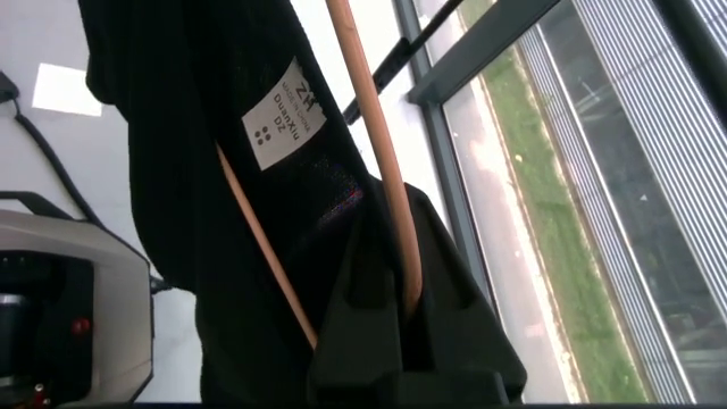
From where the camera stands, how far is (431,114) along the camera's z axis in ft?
4.484
